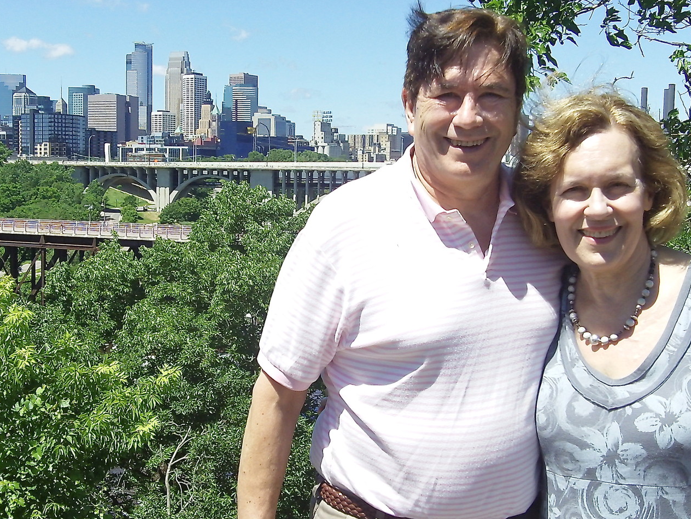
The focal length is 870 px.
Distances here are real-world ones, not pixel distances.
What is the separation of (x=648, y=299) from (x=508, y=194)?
46 centimetres

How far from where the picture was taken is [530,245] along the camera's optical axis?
2.48 metres

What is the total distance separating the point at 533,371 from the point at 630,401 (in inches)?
10.3

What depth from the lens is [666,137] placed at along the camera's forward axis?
95.1 inches

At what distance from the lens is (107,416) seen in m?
7.99

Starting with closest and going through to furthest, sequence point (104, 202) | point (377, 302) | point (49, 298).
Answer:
point (377, 302)
point (49, 298)
point (104, 202)

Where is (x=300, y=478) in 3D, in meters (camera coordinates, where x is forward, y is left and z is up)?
(9.94, 0.52, -2.51)

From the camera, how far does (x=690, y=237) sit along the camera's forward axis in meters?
5.38

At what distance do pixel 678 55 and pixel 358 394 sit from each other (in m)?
3.39

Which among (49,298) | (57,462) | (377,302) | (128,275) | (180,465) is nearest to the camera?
(377,302)

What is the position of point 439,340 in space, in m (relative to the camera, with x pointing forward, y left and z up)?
(2.23, -0.24, -0.21)

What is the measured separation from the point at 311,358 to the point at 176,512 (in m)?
9.00

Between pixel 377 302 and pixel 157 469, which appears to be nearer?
pixel 377 302

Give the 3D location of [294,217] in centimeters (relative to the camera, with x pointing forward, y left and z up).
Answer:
(1484, 87, 73)

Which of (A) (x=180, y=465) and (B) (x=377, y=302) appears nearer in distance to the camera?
(B) (x=377, y=302)

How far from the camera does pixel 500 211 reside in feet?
7.99

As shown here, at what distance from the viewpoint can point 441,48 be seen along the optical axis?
2.27 metres

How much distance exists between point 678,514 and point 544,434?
14.4 inches

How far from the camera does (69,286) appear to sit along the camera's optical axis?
16740 millimetres

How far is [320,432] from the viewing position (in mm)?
2495

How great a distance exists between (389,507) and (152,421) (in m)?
6.30

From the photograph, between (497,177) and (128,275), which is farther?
(128,275)

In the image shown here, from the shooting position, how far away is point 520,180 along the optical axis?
8.10ft
